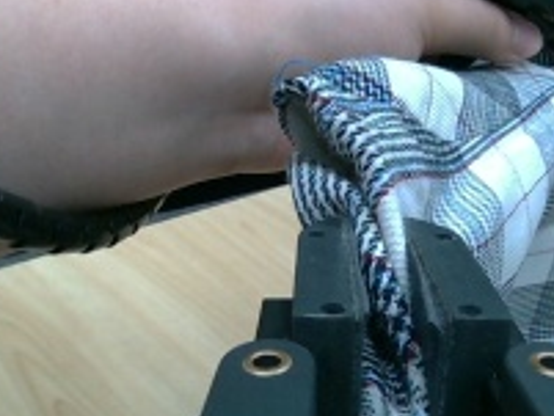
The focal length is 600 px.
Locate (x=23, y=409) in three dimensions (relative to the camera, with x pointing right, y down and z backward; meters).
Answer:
(-0.136, 0.109, -0.330)

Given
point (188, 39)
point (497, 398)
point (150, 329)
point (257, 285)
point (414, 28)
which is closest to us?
point (497, 398)

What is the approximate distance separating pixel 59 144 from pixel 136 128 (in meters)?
0.019

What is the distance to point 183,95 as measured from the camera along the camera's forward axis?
15.8 cm

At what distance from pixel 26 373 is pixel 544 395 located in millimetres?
346

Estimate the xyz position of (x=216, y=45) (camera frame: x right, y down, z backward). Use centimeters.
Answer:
(-1.5, -4.2, -15.8)

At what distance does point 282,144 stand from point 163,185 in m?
0.042

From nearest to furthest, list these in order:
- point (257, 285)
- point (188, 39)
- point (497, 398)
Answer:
point (497, 398) < point (188, 39) < point (257, 285)

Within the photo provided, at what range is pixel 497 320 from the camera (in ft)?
0.242

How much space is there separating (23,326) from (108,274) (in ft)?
0.246

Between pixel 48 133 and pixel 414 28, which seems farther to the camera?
pixel 414 28

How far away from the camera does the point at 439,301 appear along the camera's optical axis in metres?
0.079

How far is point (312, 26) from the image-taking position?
174 mm

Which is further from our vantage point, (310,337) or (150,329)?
(150,329)

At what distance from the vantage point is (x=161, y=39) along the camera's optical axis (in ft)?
0.491

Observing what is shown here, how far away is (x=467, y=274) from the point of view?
3.36 inches

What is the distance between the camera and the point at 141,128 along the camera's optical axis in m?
0.155

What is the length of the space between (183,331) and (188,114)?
0.873 ft

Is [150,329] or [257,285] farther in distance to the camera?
[257,285]

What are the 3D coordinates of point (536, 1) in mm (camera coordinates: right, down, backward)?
(94, -75, -211)

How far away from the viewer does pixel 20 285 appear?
0.423 meters

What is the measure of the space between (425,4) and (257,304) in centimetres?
28.7

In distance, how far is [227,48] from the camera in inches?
6.32
